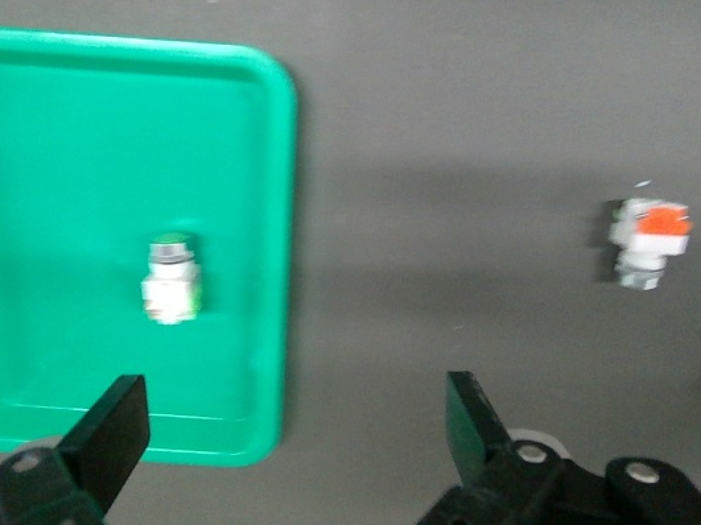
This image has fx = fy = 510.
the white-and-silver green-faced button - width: 4.1 centimetres
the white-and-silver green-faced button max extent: 6.1 centimetres
